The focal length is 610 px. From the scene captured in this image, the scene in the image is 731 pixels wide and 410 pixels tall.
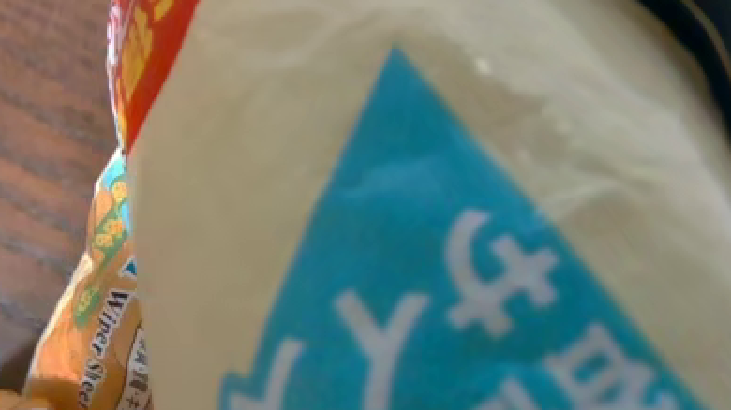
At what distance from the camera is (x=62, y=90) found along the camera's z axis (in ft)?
0.491

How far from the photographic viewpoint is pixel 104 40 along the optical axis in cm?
15.4

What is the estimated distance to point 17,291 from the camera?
144 mm

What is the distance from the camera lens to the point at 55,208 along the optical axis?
0.147m

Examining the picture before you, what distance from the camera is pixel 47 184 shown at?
14.7 cm

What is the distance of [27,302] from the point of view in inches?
5.67
